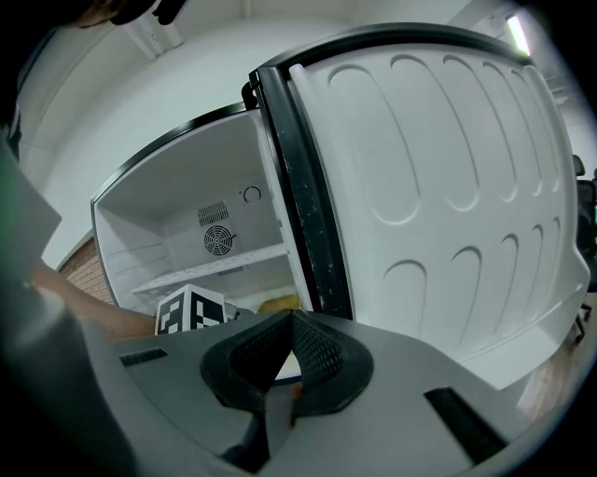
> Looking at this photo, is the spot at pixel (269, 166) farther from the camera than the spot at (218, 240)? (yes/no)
no
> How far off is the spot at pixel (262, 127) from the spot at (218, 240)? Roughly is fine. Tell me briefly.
Approximately 31 cm.
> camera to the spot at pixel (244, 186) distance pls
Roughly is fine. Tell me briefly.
Looks like 35 cm.
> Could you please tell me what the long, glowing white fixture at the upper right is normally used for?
Lighting the room
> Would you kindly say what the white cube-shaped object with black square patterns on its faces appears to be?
It appears to be a cube covered with fiducial markers, probably used for tracking.
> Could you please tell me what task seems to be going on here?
Reaching into an open fridge or freezer
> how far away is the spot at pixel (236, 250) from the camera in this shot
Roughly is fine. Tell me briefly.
The depth is 37 cm.
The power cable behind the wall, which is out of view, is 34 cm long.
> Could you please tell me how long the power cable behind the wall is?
The power cable behind the wall is 34 cm long.
